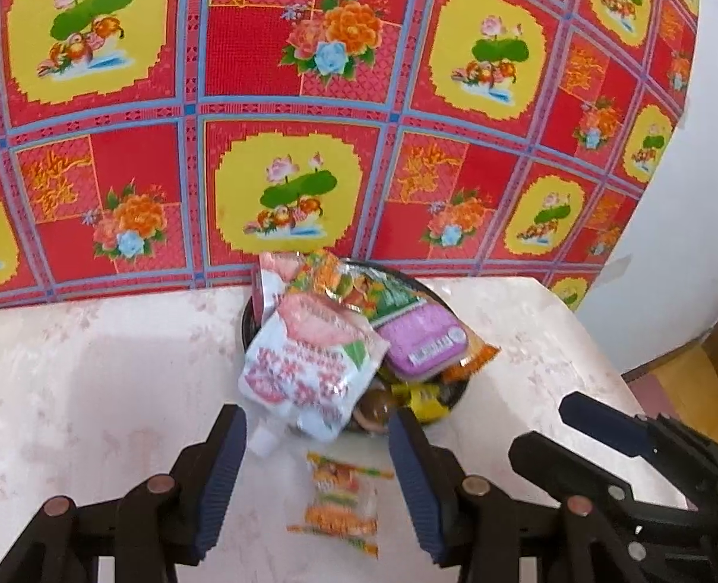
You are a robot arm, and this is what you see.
> How much distance separates the camera from the small orange candy packet seen at 341,504, in centimeters?
16.6 centimetres
> Distance of the point at 50,265 relative to the point at 104,382, in centimeters?
12.5 centimetres
> Can you measure the point at 582,148 to the small orange candy packet seen at 341,504, in centimeters?
40.2 centimetres
> Please give distance of the point at 223,465 from the pale table seen at 91,379. Report lengths in centimeters.
19.0 centimetres
> Could you estimate how far the pale table seen at 91,379 is from the camera, in centimeters?
19.9 centimetres
